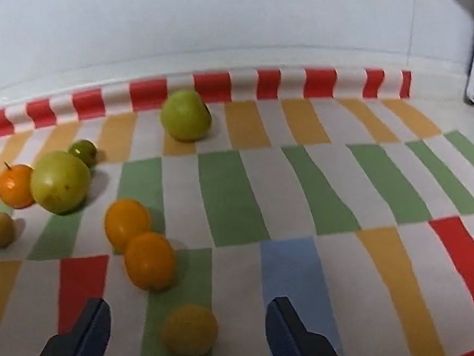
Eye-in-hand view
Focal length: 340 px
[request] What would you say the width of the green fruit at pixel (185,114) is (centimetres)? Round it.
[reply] I'd put it at 5 cm.
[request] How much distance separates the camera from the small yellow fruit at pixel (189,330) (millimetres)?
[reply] Close to 156 mm.
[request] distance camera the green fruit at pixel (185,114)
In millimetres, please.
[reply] Depth: 299 mm.
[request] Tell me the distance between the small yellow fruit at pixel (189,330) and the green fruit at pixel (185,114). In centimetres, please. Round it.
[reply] Somewhere around 21 cm.
